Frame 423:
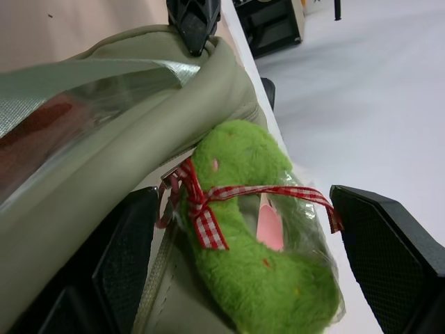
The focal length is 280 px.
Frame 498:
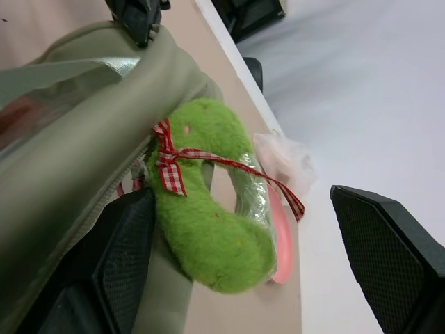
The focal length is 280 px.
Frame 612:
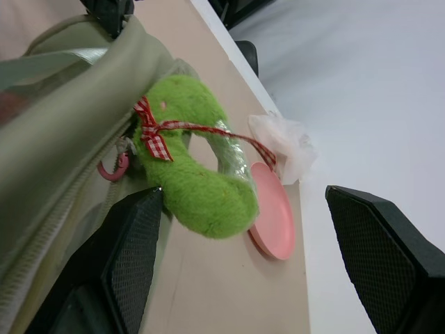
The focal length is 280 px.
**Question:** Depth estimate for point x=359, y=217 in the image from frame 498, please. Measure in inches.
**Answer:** 3

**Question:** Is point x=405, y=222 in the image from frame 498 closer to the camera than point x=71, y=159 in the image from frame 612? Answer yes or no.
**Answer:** Yes

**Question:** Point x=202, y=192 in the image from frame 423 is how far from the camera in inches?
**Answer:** 4

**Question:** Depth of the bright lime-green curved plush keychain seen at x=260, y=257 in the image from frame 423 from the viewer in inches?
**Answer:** 3

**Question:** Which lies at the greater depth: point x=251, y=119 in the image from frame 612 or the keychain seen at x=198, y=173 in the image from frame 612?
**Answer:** point x=251, y=119 in the image from frame 612

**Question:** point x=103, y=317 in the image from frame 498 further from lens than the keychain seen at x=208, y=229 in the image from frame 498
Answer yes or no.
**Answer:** No

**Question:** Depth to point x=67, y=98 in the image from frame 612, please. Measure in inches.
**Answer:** 3

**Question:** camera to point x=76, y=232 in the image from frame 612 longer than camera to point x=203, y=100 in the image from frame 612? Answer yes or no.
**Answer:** No

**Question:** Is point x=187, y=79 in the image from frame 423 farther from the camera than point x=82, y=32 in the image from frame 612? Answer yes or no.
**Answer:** No

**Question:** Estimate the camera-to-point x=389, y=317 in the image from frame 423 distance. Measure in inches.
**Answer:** 3

